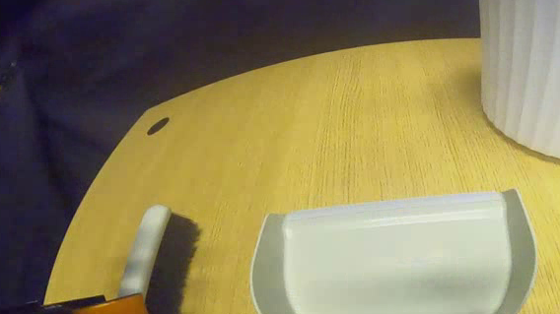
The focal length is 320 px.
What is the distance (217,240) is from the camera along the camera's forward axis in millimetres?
306

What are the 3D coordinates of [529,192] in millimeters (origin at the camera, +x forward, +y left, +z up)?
(204, -207, -23)

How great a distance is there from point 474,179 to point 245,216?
22.3 centimetres

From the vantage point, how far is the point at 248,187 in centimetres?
34.5

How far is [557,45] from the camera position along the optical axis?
0.512ft

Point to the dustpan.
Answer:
[396,278]

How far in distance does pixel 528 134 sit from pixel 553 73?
3.17 inches

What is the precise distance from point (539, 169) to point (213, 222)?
33.1cm

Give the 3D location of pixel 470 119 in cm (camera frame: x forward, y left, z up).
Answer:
(30.2, -20.0, 5.7)

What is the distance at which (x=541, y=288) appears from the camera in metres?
0.14

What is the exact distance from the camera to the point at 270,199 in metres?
0.32

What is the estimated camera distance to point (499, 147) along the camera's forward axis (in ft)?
0.84

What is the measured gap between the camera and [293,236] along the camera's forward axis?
0.26m

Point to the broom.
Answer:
[140,273]

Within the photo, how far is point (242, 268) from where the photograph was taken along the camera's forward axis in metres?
0.27
